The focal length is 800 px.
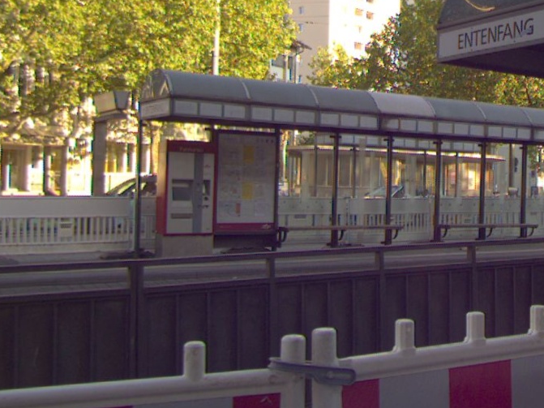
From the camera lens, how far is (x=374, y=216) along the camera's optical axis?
17.0m

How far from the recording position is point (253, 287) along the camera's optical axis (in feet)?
36.3

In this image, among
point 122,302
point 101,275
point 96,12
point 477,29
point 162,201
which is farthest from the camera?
point 96,12

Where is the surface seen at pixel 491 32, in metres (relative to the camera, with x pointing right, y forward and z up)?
(1.72, 6.06, 1.30)

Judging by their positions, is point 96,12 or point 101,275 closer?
point 101,275

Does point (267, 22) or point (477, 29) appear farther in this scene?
point (267, 22)

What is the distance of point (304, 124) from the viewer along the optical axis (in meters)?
15.8

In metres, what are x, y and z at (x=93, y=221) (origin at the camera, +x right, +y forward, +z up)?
(-2.97, 14.48, -0.26)

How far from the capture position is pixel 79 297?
10142 mm

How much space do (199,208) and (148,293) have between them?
3918 mm

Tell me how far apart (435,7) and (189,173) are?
320 inches

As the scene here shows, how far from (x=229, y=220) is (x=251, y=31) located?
25.4 meters

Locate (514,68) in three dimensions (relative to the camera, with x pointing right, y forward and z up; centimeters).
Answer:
(225, 716, 121)

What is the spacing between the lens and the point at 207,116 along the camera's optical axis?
14.9 m

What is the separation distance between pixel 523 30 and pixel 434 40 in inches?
43.2

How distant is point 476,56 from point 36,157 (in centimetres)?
4245

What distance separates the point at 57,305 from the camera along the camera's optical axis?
31.5ft

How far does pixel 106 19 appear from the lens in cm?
3876

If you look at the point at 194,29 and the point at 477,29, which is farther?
the point at 194,29

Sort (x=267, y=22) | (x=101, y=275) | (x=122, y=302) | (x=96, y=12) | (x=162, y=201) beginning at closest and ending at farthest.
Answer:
(x=122, y=302) < (x=101, y=275) < (x=162, y=201) < (x=96, y=12) < (x=267, y=22)

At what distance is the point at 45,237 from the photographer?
556 inches

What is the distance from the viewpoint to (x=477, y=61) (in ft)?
22.8

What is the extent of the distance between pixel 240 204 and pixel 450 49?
9133mm
